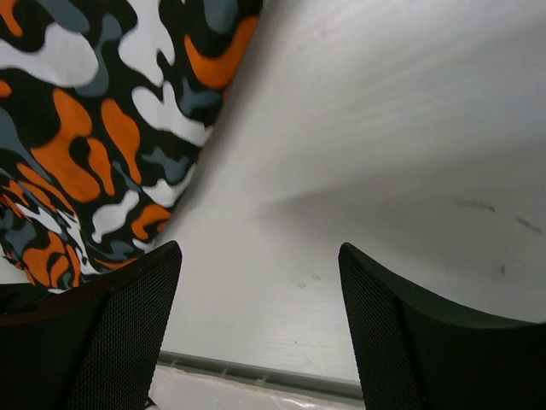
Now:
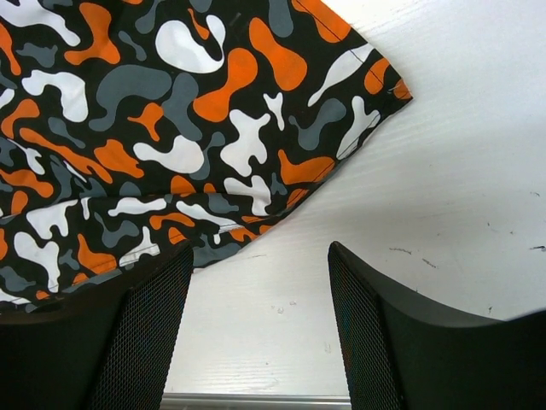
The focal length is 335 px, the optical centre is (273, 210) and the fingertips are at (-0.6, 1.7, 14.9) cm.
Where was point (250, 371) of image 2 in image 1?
[279, 347]
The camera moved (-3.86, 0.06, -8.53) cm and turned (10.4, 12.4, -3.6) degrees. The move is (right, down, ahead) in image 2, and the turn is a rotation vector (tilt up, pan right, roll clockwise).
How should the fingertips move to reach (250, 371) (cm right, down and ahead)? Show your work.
Match in image 1: (279, 347)
Lens distortion: small
Without the rotation = (279, 347) rotated by (-10.4, -12.4, 3.6) degrees = (190, 427)
Parallax in x = 190 - 250 = -60 px
Pixels from centre = 190 - 273 = -83 px
Depth = (focal length * move right - pixels from centre * move ahead) / parallax = (335 * (-3.86) - (-83) * (-8.53)) / (-60) = (-1293.1 - 707.99) / (-60) = -2001.09 / (-60) = 33.4 cm
Right of the camera = (x - centre x) * depth / focal length = (250 - 273) * 33.4 / 335 = -2.3 cm
Down from the camera = (y - centre y) * depth / focal length = (371 - 210) * 33.4 / 335 = 16.1 cm
Offset = (right, down, depth) - fingertips = (-2.3, 16.1, 33.4) - (-0.6, 1.7, 14.9) = (-1.7, 14.4, 18.5) cm
Between the fingers? no
